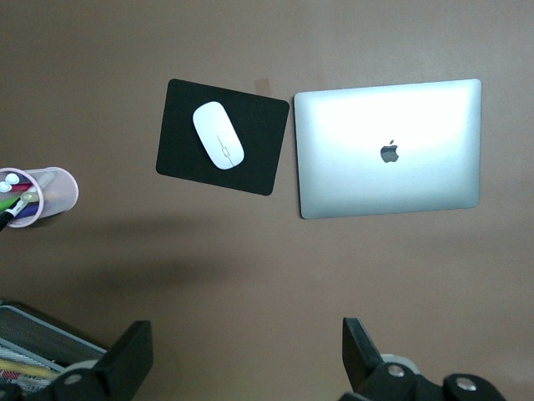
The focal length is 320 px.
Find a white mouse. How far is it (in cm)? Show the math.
Pixel: (215, 131)
Endpoints: (202, 105), (233, 167)
Size in pixels = sqrt((233 - 202)**2 + (167 - 105)**2) = 69 px
Real size ~ 11.1 cm
Distance = focal length * real size / size in pixels = 320 * 11.1 / 69 = 51.5 cm
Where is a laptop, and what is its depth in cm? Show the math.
Pixel: (395, 148)
Endpoints: (297, 155), (479, 142)
Size in pixels = sqrt((479 - 297)**2 + (155 - 142)**2) = 182 px
Real size ~ 30.1 cm
Distance = focal length * real size / size in pixels = 320 * 30.1 / 182 = 52.9 cm
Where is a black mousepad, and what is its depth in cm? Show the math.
Pixel: (259, 117)
Endpoints: (162, 125), (280, 149)
Size in pixels = sqrt((280 - 162)**2 + (149 - 125)**2) = 120 px
Real size ~ 20.3 cm
Distance = focal length * real size / size in pixels = 320 * 20.3 / 120 = 54.1 cm
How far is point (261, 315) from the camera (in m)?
0.595
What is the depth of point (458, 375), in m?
0.101
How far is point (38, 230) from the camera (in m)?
0.582
